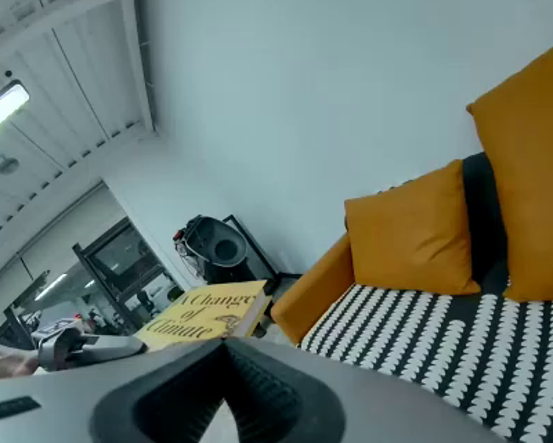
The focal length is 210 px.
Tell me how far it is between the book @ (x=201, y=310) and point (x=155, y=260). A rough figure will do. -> Around 2.6 m
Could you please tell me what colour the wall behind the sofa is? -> White
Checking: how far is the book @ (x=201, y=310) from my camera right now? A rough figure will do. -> Around 0.3 m
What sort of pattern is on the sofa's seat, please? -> Black and white jagged stripes
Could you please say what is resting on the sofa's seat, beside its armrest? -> An orange cushion is resting on the seat beside the armrest.
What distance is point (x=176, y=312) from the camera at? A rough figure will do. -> Around 0.3 m
